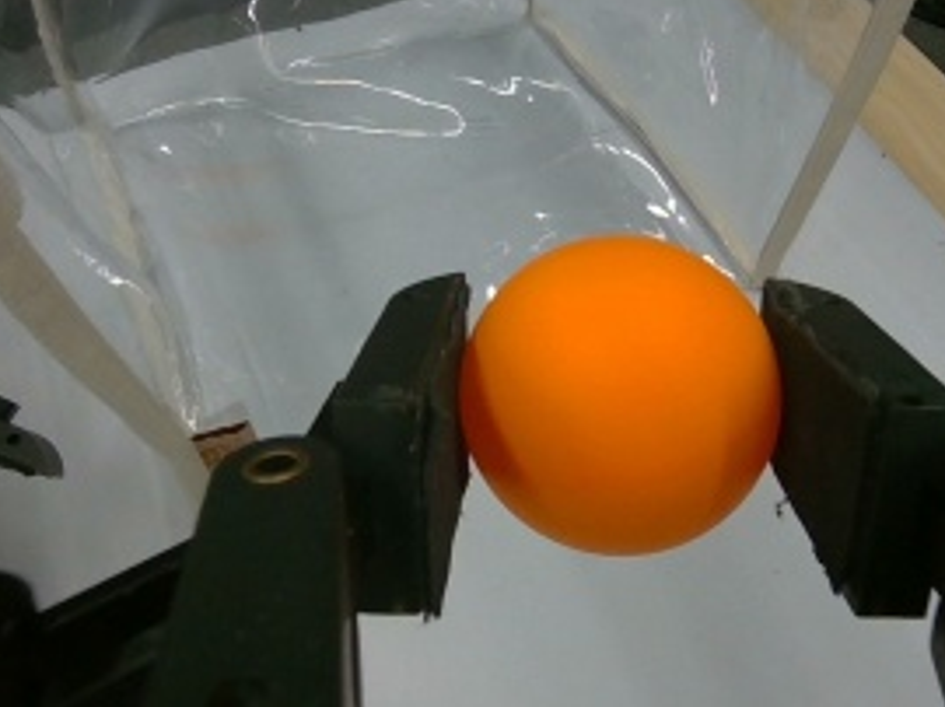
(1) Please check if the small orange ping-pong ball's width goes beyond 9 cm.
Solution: No.
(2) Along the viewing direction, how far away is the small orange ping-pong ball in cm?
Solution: Measured from the camera, the small orange ping-pong ball is 8.3 cm away.
